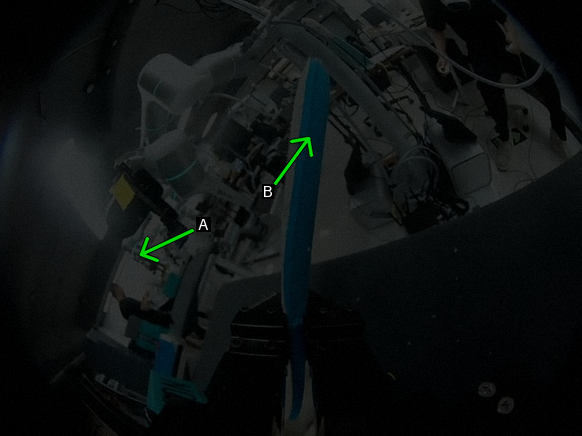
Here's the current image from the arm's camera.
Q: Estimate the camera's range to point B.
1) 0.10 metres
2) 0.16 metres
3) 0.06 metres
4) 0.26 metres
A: 3
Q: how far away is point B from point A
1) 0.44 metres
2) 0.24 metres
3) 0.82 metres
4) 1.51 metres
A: 4
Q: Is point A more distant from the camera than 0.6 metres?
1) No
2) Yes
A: 2
